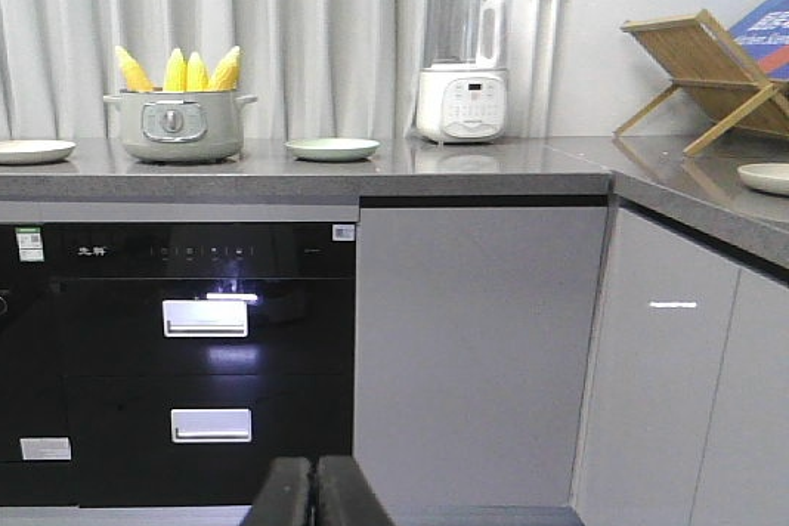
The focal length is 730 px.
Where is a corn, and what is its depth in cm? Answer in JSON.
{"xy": [136, 82], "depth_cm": 146.0}
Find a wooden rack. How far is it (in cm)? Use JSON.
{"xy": [705, 62], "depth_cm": 155.4}
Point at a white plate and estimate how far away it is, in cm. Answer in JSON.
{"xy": [9, 151], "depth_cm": 147.4}
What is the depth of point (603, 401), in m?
1.404
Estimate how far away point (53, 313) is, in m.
1.436
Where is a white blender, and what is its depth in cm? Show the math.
Pixel: (461, 84)
Edge pixels: (421, 70), (506, 70)
Apparent span = 506 − 421 = 85 px
Physical span ≈ 19.3 cm
Distance = focal length × physical span / apparent span = 730 × 19.3 / 85 = 165.8 cm
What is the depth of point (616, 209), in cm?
133.0
